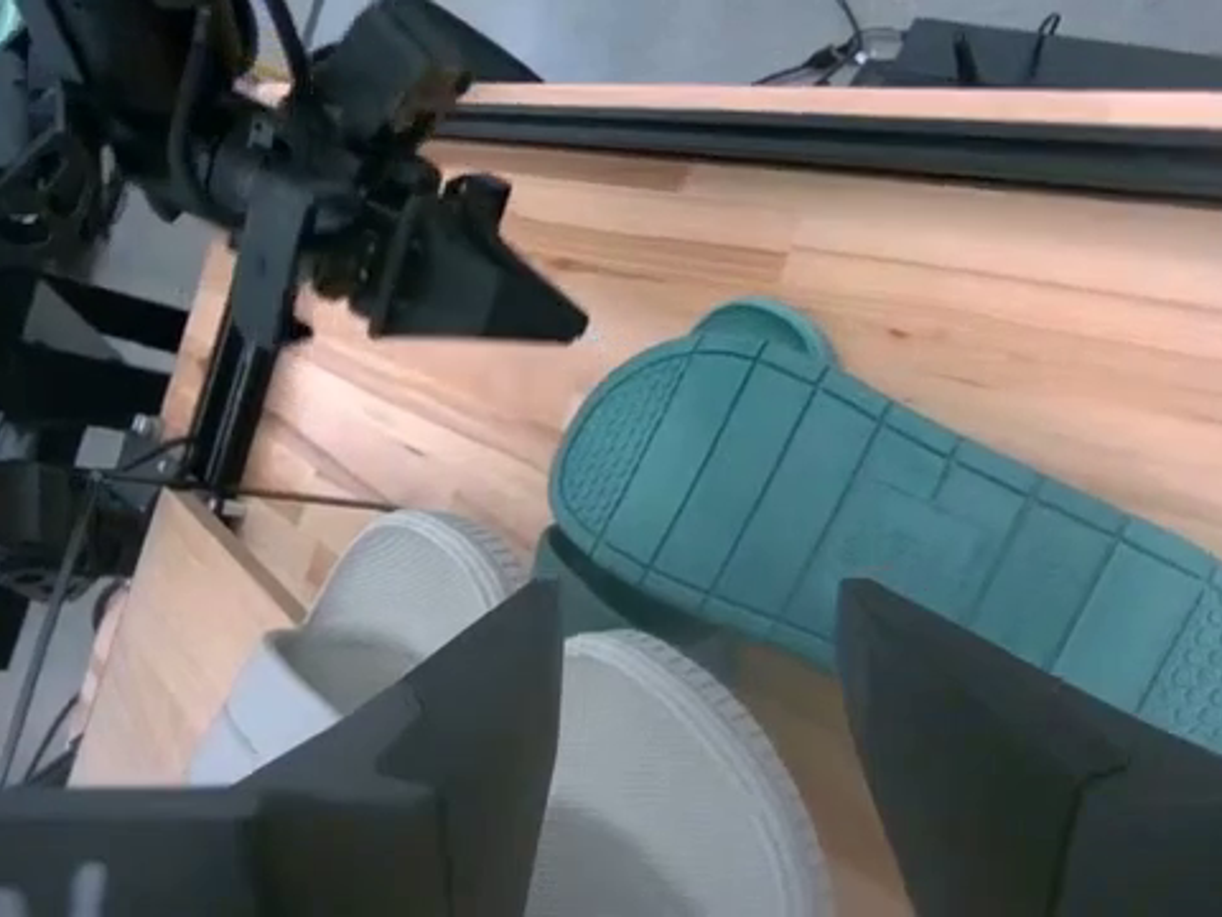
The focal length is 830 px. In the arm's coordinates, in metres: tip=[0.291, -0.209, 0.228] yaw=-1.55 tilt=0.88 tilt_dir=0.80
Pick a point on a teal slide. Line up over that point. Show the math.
Teal slide: pixel (754, 485)
Going straight down, the gripper lands at: (1073, 628)
Offset right in the picture ~ -0.088 m
Offset up in the picture ~ 0.051 m
Picture right, in the arm's axes = (cos(yaw), sin(yaw)) = (cos(-1.55), sin(-1.55)) = (0.021, -1.000)
Picture up, in the arm's axes = (-sin(yaw), cos(yaw)) = (1.000, 0.021)
Move = offset right * picture right + offset up * picture up = -0.088 * (0.021, -1.000) + 0.051 * (1.000, 0.021) = (0.049, 0.089) m
Target = tip + move = (0.291, -0.209) + (0.049, 0.089) = (0.340, -0.120) m
Distance to move = sqrt(0.049**2 + 0.089**2) = 0.102 m
Lined up before the move (within 0.02 m)? 0.102 >= 0.02, so no
